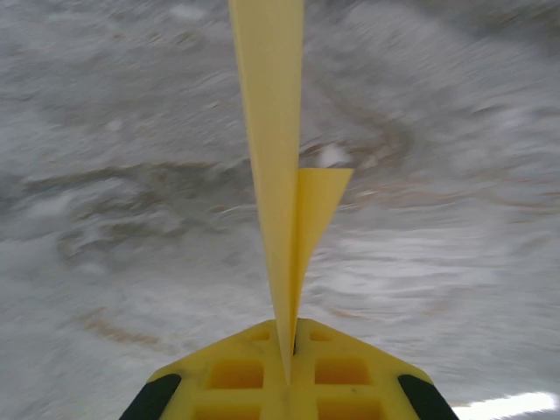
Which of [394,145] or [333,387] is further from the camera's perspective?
[394,145]

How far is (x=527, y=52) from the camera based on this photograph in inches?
10.02

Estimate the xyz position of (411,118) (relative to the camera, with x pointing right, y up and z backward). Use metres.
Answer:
(0.095, 0.069, -0.256)

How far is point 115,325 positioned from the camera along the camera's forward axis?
0.254m

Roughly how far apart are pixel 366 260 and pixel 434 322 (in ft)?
0.199

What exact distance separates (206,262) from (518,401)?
22.7 centimetres

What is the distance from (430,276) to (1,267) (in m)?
0.329

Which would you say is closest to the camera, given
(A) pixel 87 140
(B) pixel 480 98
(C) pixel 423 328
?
(C) pixel 423 328

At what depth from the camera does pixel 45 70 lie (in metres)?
0.299

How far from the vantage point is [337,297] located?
24.0cm

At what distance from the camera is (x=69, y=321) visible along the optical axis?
10.16 inches

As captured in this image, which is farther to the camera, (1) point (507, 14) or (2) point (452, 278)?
(1) point (507, 14)

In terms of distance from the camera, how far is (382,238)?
243 mm

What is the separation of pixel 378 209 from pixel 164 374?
0.682 ft

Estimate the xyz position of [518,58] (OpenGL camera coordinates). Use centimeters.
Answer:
(17.6, 11.4, -25.4)

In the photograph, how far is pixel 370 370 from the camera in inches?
2.55

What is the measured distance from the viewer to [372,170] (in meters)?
0.252

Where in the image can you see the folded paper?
[272,131]
